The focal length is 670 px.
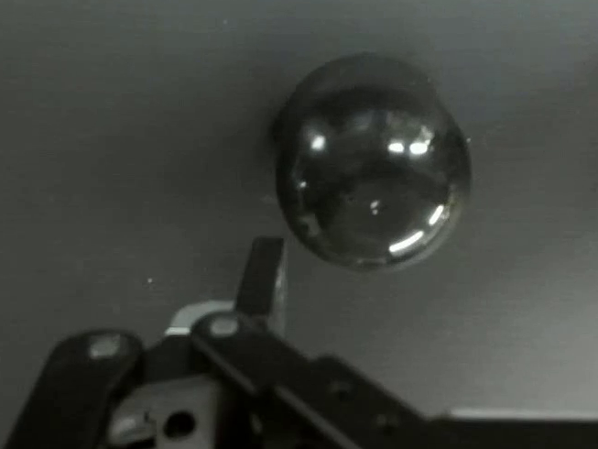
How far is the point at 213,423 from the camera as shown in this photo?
119 mm

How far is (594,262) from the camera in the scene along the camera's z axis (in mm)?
227

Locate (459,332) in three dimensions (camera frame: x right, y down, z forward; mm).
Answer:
(58, 39, 241)

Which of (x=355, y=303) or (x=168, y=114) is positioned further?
(x=355, y=303)

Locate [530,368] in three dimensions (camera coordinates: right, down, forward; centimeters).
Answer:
(8.6, 5.3, 24.7)

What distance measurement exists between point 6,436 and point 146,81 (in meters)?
0.151

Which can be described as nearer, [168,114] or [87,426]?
[87,426]

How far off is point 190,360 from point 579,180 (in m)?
0.153

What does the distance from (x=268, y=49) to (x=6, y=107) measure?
0.271 feet

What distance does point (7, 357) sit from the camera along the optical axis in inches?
9.87

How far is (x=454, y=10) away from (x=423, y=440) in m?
0.146

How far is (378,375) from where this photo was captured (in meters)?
0.250

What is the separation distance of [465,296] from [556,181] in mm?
51

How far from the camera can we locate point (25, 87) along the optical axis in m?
0.208

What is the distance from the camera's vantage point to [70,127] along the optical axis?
0.213 metres

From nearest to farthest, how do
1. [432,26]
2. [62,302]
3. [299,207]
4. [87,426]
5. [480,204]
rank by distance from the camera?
[87,426] → [299,207] → [432,26] → [480,204] → [62,302]

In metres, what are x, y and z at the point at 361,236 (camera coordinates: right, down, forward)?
(0.016, 0.003, 0.170)

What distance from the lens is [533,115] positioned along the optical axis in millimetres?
206

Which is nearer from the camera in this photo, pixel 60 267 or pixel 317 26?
pixel 317 26

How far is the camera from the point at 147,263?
0.233m

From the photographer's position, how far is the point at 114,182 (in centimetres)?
22.0

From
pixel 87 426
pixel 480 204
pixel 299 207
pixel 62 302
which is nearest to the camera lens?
pixel 87 426
